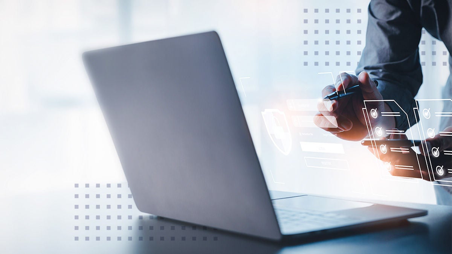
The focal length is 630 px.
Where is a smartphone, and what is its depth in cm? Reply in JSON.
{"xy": [391, 143], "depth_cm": 109.8}
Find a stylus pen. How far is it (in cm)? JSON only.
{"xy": [345, 92], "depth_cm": 114.6}
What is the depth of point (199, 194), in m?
0.954
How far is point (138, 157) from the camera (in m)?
1.034
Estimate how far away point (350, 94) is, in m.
1.163
